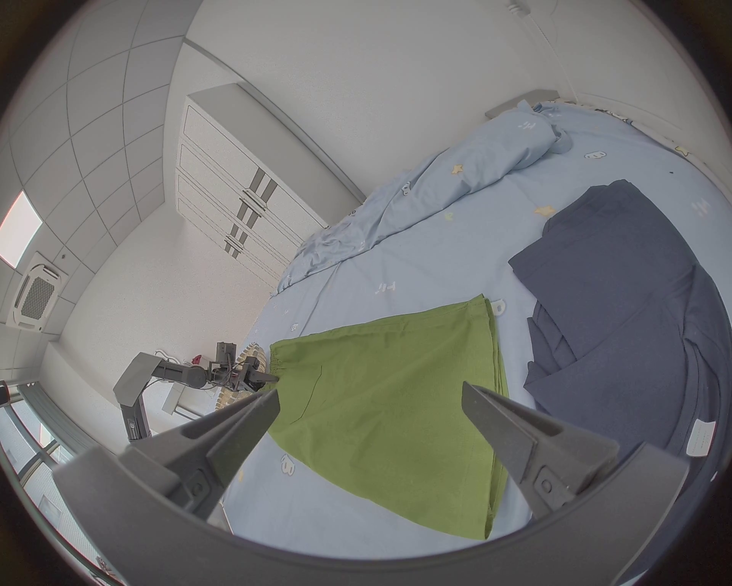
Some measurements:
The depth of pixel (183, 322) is 2.323 m.
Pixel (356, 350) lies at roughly 0.334 m from the camera.
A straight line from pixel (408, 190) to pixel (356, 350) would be 0.515 m long.
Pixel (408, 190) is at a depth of 0.578 m.
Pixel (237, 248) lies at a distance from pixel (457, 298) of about 2.414 m.
